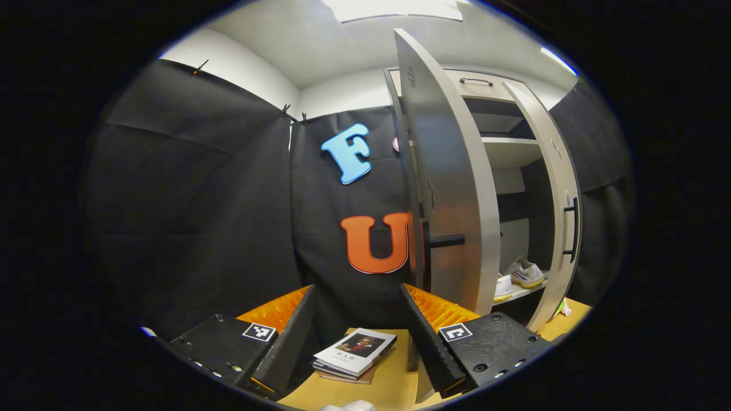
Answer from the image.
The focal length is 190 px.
**depth check: point (302,160) beyond point (304,313)? Reply YES or NO.**
YES

**depth check: point (345,149) beyond point (238,141)? Reply YES or NO.**
YES

**Under 200 centimeters from the camera, point (346,197)? Reply YES or NO.**
YES

**What distance separates point (299,269) from the camera (centimetres)? Digits only.**
82.4

**I'd like to know the distance between point (345,149) and point (346,197). (Unit: centimetres) Digits only.**
28.6

**I'm wondering how far point (299,269) is from point (320,276). (Unit: centimetres) Digits only.**
11.8

